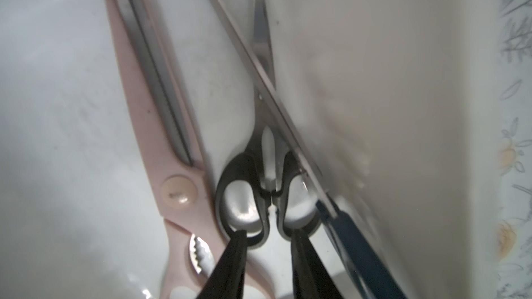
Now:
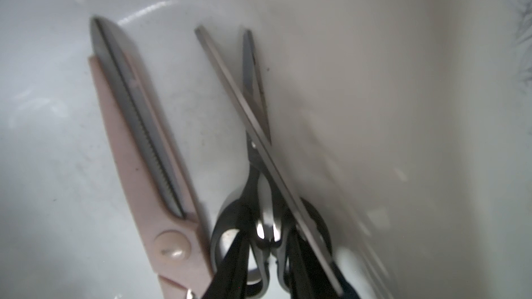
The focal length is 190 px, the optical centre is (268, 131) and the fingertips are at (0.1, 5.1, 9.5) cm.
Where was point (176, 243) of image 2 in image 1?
[183, 187]
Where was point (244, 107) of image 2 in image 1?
[252, 58]
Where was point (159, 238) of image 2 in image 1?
[168, 181]
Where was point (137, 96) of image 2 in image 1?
[151, 38]
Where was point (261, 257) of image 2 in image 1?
[264, 207]
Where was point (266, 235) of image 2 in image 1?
[268, 186]
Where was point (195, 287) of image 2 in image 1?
[199, 232]
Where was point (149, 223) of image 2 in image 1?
[158, 167]
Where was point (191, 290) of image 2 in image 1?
[195, 236]
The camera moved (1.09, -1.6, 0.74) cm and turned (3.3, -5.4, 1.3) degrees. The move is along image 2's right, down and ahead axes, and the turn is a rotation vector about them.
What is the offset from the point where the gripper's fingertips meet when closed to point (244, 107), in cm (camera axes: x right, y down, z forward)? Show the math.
In image 1: (252, 58)
Lens distortion: small, but non-square pixels can throw off triangulation
Depth ~ 8.0 cm
Right of the camera = (x - centre x) * depth / focal length = (244 - 268) * 8.0 / 190 = -1.0 cm
Down from the camera = (y - centre y) * depth / focal length = (107 - 131) * 8.0 / 190 = -1.0 cm
From the fingertips = (right, down, depth) - fingertips = (-1.0, -1.0, 8.0) - (0.1, 5.1, 9.5) = (-1.1, -6.1, -1.5) cm
Between the fingers? no
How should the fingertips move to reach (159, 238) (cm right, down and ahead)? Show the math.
In image 1: (168, 181)
Lens distortion: small, but non-square pixels can throw off triangulation
Depth ~ 9.0 cm
Right of the camera ~ -5.1 cm
Down from the camera ~ 4.7 cm
From the fingertips = (right, down, depth) - fingertips = (-5.1, 4.7, 9.0) - (0.1, 5.1, 9.5) = (-5.2, -0.4, -0.5) cm
Between the fingers? no
